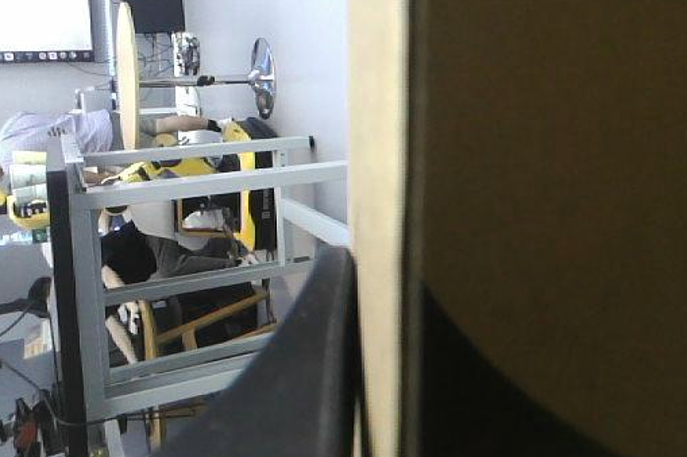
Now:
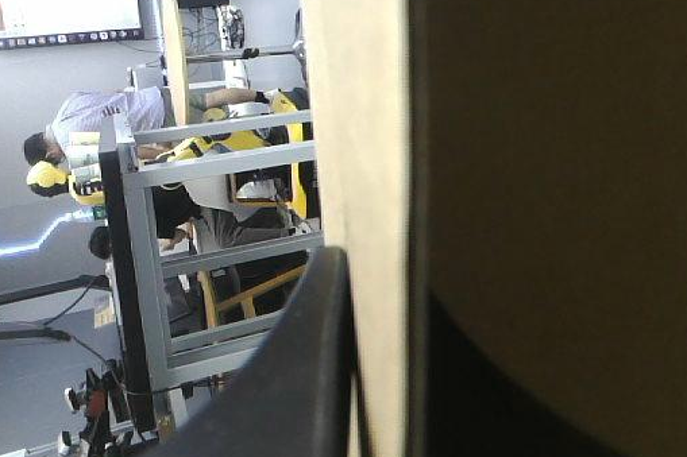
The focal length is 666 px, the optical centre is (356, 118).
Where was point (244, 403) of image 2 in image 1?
on the gripper
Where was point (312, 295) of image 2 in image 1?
on the gripper
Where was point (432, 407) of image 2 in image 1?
on the gripper
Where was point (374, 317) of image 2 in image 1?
moved
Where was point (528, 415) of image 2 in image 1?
on the gripper
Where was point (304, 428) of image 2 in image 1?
on the gripper
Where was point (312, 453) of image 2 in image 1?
on the gripper
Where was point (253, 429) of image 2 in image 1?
on the gripper
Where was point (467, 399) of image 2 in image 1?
on the gripper
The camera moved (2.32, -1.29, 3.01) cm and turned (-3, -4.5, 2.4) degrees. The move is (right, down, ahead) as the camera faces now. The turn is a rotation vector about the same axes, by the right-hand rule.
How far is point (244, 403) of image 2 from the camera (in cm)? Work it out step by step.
In image 1: it moves with the camera, so can't triangulate
Depth by eye ≈ 7.1 cm
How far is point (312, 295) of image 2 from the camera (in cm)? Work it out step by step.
In image 1: it moves with the camera, so can't triangulate
Depth by eye ≈ 9.6 cm
